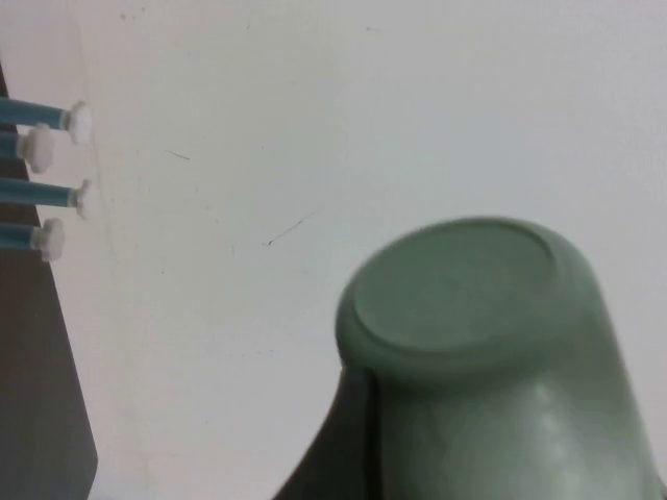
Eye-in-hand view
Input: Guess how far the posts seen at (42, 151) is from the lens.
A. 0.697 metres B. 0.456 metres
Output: B.
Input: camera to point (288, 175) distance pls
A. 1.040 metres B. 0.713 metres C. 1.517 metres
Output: B.
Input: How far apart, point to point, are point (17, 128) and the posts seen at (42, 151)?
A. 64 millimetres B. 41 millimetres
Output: A.
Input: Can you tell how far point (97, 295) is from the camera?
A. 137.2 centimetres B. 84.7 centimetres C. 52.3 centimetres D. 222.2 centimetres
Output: B.
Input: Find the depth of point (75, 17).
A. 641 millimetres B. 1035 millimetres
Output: A.
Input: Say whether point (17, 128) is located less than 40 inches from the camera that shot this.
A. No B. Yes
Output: B.
